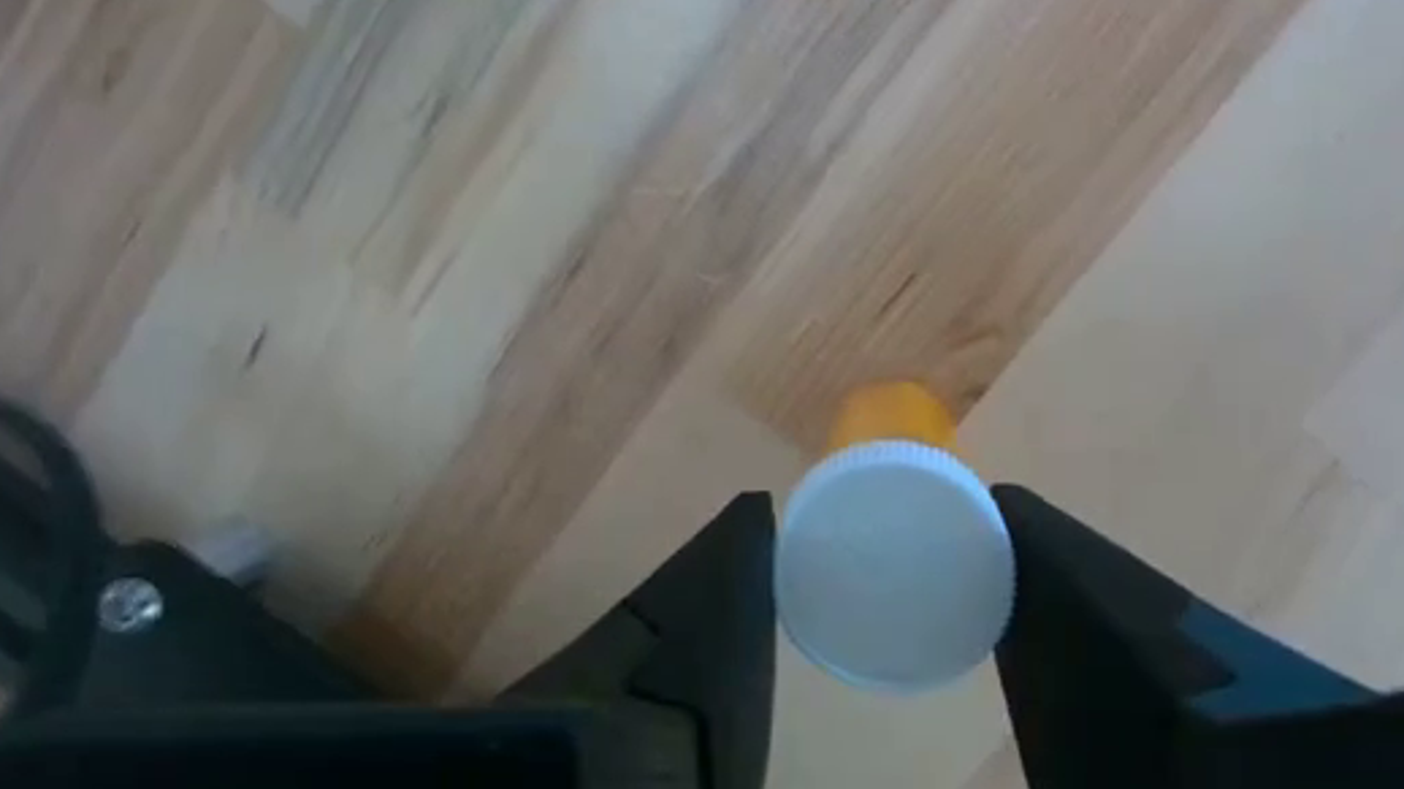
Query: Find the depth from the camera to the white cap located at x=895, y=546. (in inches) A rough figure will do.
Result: 3
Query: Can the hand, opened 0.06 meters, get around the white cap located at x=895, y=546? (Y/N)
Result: Y
